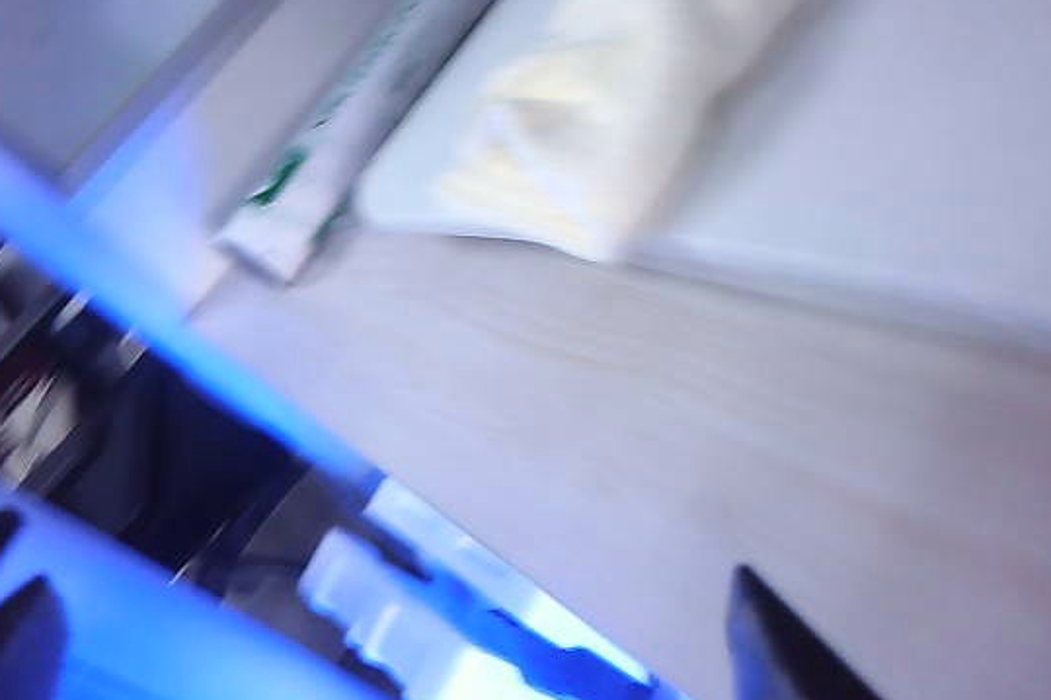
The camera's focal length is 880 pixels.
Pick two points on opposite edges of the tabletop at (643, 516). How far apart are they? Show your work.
Real size ≈ 17.7 cm
Endpoints: (617, 643), (691, 282)
Size in the image = √((691 - 617)² + (643 - 282)²) = 369 px
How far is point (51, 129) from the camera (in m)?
0.743
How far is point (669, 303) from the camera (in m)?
0.456
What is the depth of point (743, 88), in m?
0.433
